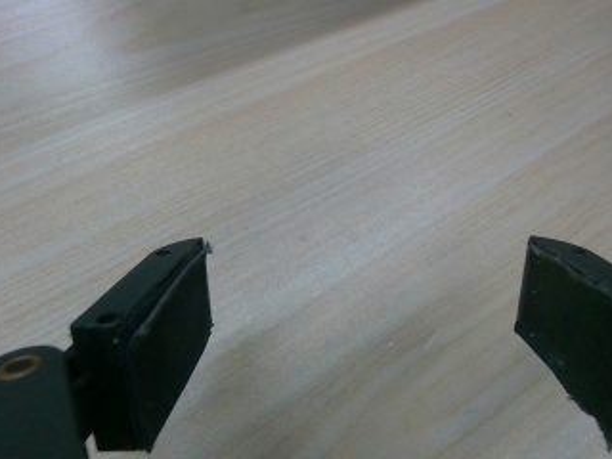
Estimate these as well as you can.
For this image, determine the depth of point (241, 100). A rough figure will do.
Around 7 in
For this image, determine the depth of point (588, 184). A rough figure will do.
Around 6 in
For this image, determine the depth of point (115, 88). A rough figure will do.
Around 7 in
